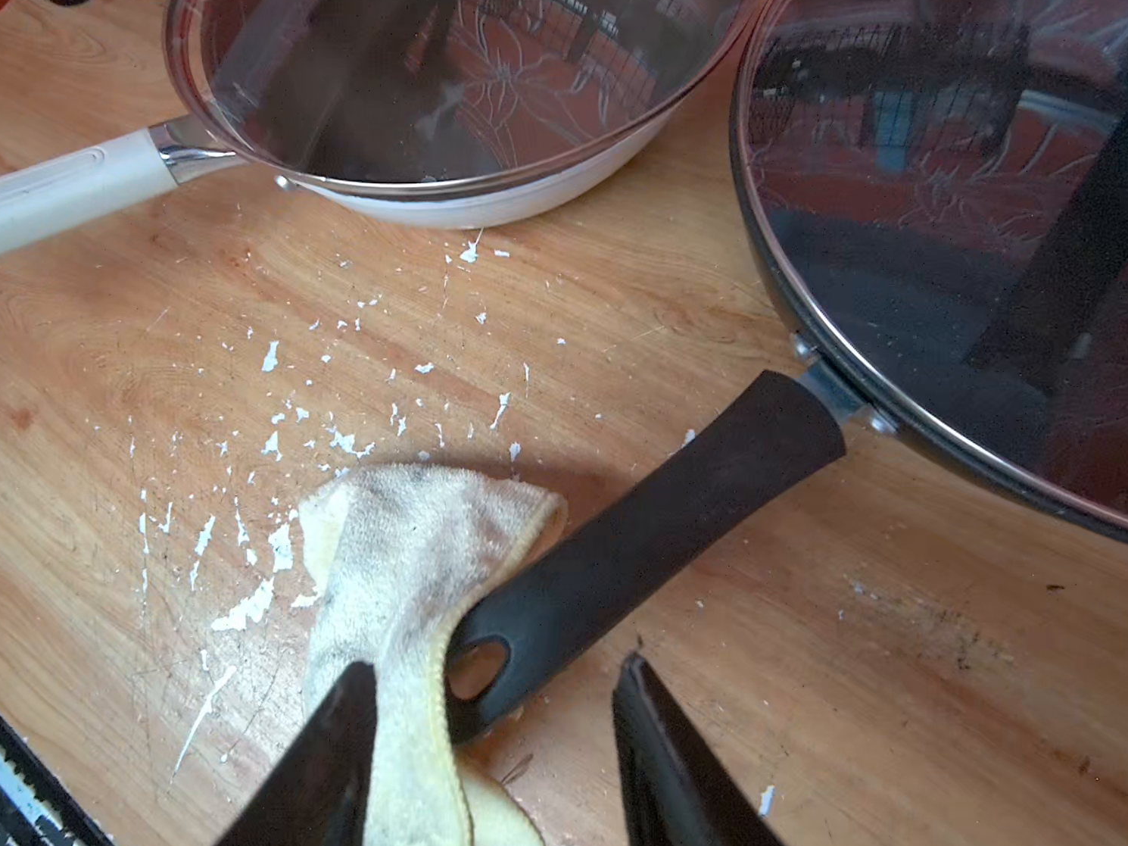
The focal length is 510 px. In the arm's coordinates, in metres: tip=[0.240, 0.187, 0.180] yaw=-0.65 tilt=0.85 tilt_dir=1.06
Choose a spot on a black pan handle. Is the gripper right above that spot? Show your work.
Black pan handle: at (652, 520)
Spot straight below the gripper: (530, 660)
Error right in the picture ~ 0.039 m
Error up in the picture ~ 0.038 m
Picture right, in the arm's axes = (cos(yaw), sin(yaw)) = (cos(-0.65), sin(-0.65)) = (0.796, -0.605)
Picture up, in the arm's axes = (-sin(yaw), cos(yaw)) = (0.605, 0.796)
Move = error right * picture right + error up * picture up = 0.039 * (0.796, -0.605) + 0.038 * (0.605, 0.796) = (0.054, 0.007) m
New position = tip + move = (0.240, 0.187) + (0.054, 0.007) = (0.294, 0.194) m
Distance to move = sqrt(0.054**2 + 0.007**2) = 0.054 m
Lined up (within 0.02 m)? 0.054 >= 0.02, so no
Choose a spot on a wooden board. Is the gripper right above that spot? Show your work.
Wooden board: at (24, 427)
Spot straight below the gripper: (530, 660)
Error right in the picture ~ -0.343 m
Error up in the picture ~ 0.114 m
Picture right, in the arm's axes = (cos(yaw), sin(yaw)) = (cos(-0.65), sin(-0.65)) = (0.796, -0.605)
Picture up, in the arm's axes = (-sin(yaw), cos(yaw)) = (0.605, 0.796)
Move = error right * picture right + error up * picture up = -0.343 * (0.796, -0.605) + 0.114 * (0.605, 0.796) = (-0.204, 0.298) m
New position = tip + move = (0.240, 0.187) + (-0.204, 0.298) = (0.036, 0.485) m
Distance to move = sqrt((-0.204)**2 + 0.298**2) = 0.361 m
Lined up (within 0.02 m)? 0.361 >= 0.02, so no
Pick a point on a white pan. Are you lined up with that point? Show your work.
White pan: at (493, 206)
Spot straight below the gripper: (530, 660)
Error right in the picture ~ -0.020 m
Error up in the picture ~ 0.195 m
Picture right, in the arm's axes = (cos(yaw), sin(yaw)) = (cos(-0.65), sin(-0.65)) = (0.796, -0.605)
Picture up, in the arm's axes = (-sin(yaw), cos(yaw)) = (0.605, 0.796)
Move = error right * picture right + error up * picture up = -0.020 * (0.796, -0.605) + 0.195 * (0.605, 0.796) = (0.102, 0.167) m
New position = tip + move = (0.240, 0.187) + (0.102, 0.167) = (0.342, 0.354) m
Distance to move = sqrt(0.102**2 + 0.167**2) = 0.196 m
Lined up (within 0.02 m)? 0.196 >= 0.02, so no
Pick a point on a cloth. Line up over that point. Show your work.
Cloth: at (406, 535)
Spot straight below the gripper: (530, 660)
Error right in the picture ~ -0.063 m
Error up in the picture ~ 0.044 m
Picture right, in the arm's axes = (cos(yaw), sin(yaw)) = (cos(-0.65), sin(-0.65)) = (0.796, -0.605)
Picture up, in the arm's axes = (-sin(yaw), cos(yaw)) = (0.605, 0.796)
Move = error right * picture right + error up * picture up = -0.063 * (0.796, -0.605) + 0.044 * (0.605, 0.796) = (-0.024, 0.073) m
New position = tip + move = (0.240, 0.187) + (-0.024, 0.073) = (0.216, 0.260) m
Distance to move = sqrt((-0.024)**2 + 0.073**2) = 0.077 m
Lined up already (within 0.02 m)? 0.077 >= 0.02, so no
